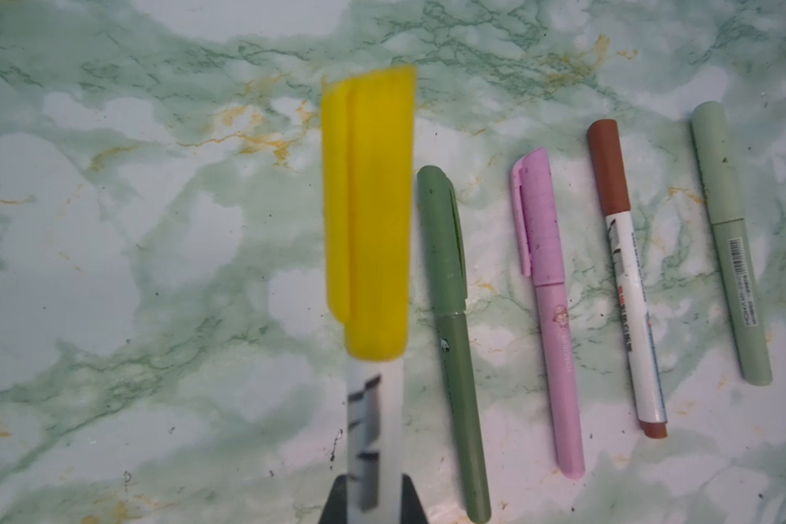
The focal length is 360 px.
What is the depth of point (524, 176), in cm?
16.3
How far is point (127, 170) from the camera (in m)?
0.137
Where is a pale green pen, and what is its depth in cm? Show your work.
Position in the image: (722, 185)
Edges: (705, 103), (761, 385)
Size in the image = √((761 - 705)² + (385 - 103)²) = 288 px
True size ≈ 13.7 cm
Depth = focal length · true size / size in the image = 360 · 13.7 / 288 = 17.1 cm
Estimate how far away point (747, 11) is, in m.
0.211
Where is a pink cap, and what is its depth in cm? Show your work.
Position in the image: (530, 174)
Edges: (526, 155), (545, 284)
Size in the image = √((545 - 526)² + (284 - 155)²) = 130 px
True size ≈ 5.5 cm
Depth = focal length · true size / size in the image = 360 · 5.5 / 130 = 15.2 cm
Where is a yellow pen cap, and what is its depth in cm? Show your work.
Position in the image: (367, 106)
Edges: (324, 211), (410, 214)
Size in the image = √((410 - 324)² + (214 - 211)²) = 86 px
True size ≈ 1.3 cm
Depth = focal length · true size / size in the image = 360 · 1.3 / 86 = 5.4 cm
